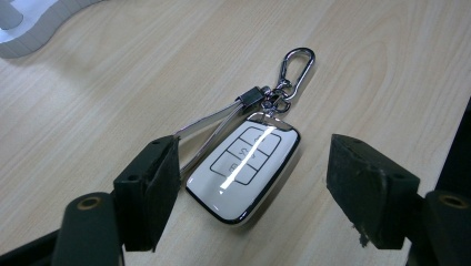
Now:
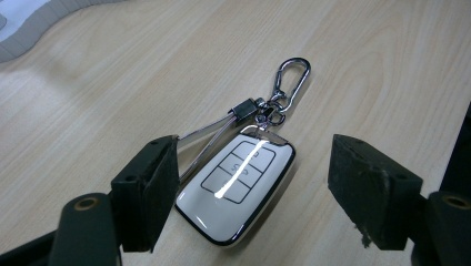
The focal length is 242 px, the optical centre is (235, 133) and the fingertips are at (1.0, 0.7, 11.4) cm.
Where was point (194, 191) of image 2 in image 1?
[204, 173]
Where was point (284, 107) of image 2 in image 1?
[289, 95]
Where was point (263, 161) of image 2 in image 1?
[269, 145]
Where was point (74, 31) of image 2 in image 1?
[87, 26]
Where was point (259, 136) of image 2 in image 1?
[265, 123]
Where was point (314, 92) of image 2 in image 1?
[319, 81]
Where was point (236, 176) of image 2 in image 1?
[244, 160]
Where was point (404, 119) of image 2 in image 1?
[408, 105]
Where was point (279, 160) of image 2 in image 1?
[284, 144]
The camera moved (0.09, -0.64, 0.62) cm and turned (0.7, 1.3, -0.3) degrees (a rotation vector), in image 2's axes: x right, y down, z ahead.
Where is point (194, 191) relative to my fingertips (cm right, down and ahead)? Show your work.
Same point in image 1: (204, 173)
Lens distortion: small
With the camera's turn undone = (204, 173) rotated by (-0.7, -1.3, 0.3) degrees = (198, 176)
Parallax in y = 176 - 191 = -15 px
Pixels from centre = 176 - 133 = 43 px
Depth = (focal length · move down - pixels from centre · move ahead) / parallax = (242 · (-0.64) - 43 · 0.62) / (-15) = (-154.88 - 26.66) / (-15) = -181.54 / (-15) = 12.1 cm
Right of the camera = (x - centre x) · depth / focal length = (194 - 235) · 12.1 / 242 = -2.0 cm
Down from the camera = (y - centre y) · depth / focal length = (191 - 133) · 12.1 / 242 = 2.9 cm
From the fingertips = (right, down, depth) - fingertips = (-2.0, 2.9, 12.1) - (1.0, 0.7, 11.4) = (-3.0, 2.2, 0.7) cm
Between the fingers? no
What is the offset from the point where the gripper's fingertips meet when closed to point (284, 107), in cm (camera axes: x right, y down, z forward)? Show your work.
Same point in image 1: (289, 95)
Lens distortion: small
With the camera's turn undone = (289, 95) rotated by (-0.7, -1.3, 0.3) degrees = (283, 98)
Parallax in y = 98 - 107 = -9 px, too small to triangulate
Estimated depth ≈ 15.5 cm
Right of the camera = (x - centre x) · depth / focal length = (284 - 235) · 15.5 / 242 = 3.1 cm
Down from the camera = (y - centre y) · depth / focal length = (107 - 133) · 15.5 / 242 = -1.7 cm
From the fingertips = (right, down, depth) - fingertips = (3.1, -1.7, 15.5) - (1.0, 0.7, 11.4) = (2.1, -2.4, 4.1) cm
Between the fingers? no
